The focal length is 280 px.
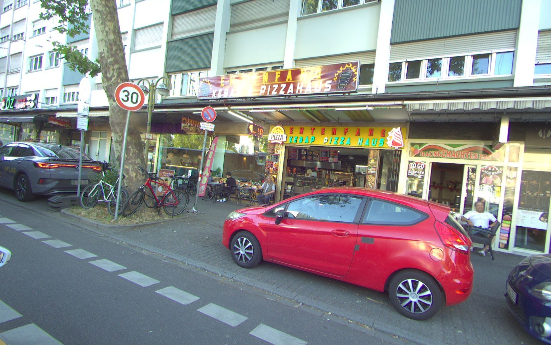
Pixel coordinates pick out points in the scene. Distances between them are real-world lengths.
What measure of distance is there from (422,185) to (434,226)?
18.6ft

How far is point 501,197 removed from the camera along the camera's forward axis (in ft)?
25.0

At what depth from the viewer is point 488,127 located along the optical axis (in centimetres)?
782

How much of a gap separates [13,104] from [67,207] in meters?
18.5

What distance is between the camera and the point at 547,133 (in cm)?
718

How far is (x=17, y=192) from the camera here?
7.76m

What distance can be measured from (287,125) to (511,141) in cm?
687

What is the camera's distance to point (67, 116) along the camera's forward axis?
1526cm

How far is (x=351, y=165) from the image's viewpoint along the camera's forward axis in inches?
613

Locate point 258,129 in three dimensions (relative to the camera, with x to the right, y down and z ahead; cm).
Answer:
(-69, -182, 1062)

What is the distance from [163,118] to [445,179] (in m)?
13.4

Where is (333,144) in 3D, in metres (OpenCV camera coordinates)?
(1.99, -1.22, 9.91)

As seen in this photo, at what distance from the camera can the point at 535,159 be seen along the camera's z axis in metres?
7.84

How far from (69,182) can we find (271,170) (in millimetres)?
6529

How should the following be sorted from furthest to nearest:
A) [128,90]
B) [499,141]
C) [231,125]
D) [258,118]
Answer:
[231,125], [258,118], [499,141], [128,90]

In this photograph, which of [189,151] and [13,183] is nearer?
[13,183]

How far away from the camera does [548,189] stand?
7.68m

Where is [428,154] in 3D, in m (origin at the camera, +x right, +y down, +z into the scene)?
(4.56, -0.74, 8.53)

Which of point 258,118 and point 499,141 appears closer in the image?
point 499,141

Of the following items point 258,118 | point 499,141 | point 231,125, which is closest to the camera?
point 499,141

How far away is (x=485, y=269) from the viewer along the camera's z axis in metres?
5.81

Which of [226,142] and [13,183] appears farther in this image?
[226,142]

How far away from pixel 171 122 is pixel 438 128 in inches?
454
